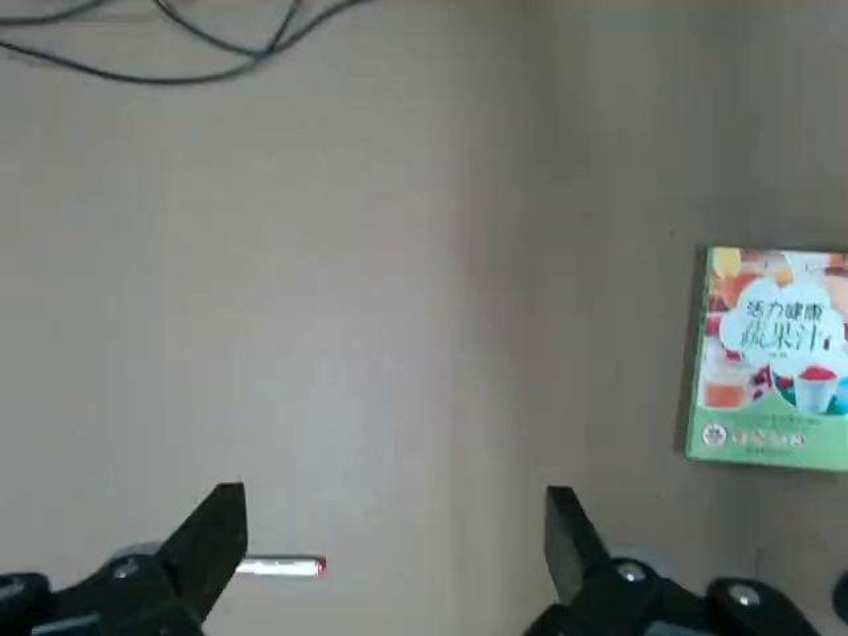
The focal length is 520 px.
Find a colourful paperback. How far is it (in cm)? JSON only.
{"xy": [770, 387], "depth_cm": 57.3}
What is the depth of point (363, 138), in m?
0.559
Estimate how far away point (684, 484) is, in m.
0.598
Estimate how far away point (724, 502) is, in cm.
60.0
